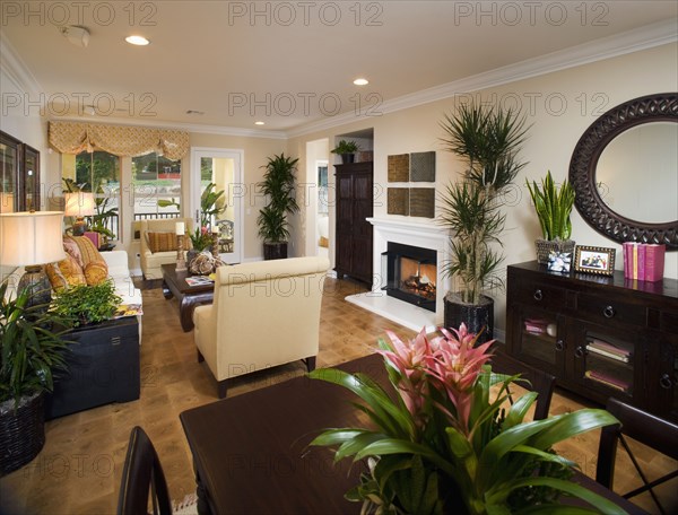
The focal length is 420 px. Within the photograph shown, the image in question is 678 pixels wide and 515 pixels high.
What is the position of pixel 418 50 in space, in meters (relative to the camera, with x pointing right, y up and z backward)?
(0.62, 1.63, -3.28)

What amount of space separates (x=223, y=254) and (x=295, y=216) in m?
1.52

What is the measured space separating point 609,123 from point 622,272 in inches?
43.0

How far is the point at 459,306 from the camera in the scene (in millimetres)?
3729

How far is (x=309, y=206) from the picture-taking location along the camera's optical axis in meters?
7.36

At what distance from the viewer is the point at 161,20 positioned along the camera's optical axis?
9.07ft

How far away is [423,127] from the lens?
15.4ft

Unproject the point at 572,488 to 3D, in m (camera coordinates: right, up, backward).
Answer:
(0.35, -0.35, -0.64)

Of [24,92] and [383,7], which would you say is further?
[24,92]

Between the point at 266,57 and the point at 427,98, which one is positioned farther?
the point at 427,98

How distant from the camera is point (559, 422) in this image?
728 mm

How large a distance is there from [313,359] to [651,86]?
10.0 feet

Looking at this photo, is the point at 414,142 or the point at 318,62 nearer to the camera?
the point at 318,62

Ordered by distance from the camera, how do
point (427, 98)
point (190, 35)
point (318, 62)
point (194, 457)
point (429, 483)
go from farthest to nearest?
point (427, 98)
point (318, 62)
point (190, 35)
point (194, 457)
point (429, 483)

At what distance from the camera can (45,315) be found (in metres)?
2.42

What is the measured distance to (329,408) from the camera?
1.33 metres

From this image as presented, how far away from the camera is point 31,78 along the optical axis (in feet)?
13.5

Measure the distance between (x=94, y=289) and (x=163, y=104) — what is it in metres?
3.43

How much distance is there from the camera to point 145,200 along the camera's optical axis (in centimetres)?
684

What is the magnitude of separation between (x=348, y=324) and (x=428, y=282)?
118cm

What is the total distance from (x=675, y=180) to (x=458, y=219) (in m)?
1.60

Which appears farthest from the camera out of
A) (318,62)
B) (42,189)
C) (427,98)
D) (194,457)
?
(42,189)

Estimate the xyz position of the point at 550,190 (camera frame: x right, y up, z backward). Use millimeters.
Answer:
(1629, 517, -3217)
